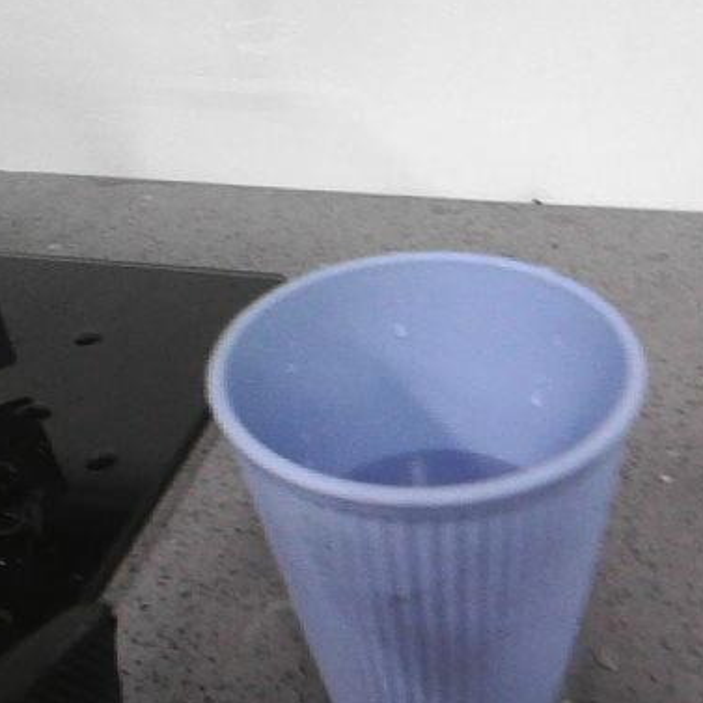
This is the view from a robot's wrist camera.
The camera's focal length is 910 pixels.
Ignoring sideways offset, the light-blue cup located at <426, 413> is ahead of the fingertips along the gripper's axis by 0.115 meters.
